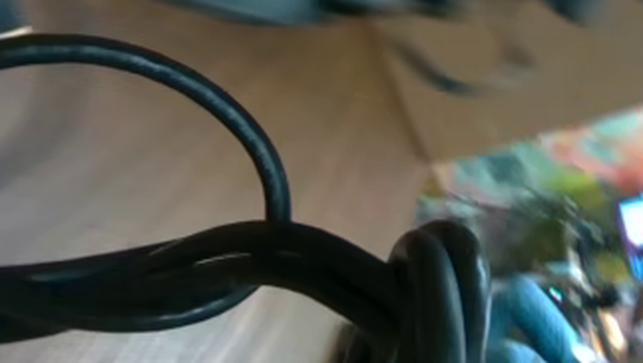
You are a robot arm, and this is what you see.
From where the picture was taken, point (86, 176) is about 39.1 centimetres away.
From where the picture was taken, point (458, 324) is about 8.3 centimetres away.
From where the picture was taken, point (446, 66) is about 85.1 centimetres away.
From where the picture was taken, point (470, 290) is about 9.0 centimetres away.
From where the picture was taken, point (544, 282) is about 221.0 centimetres away.
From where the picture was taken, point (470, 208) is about 262.1 centimetres away.
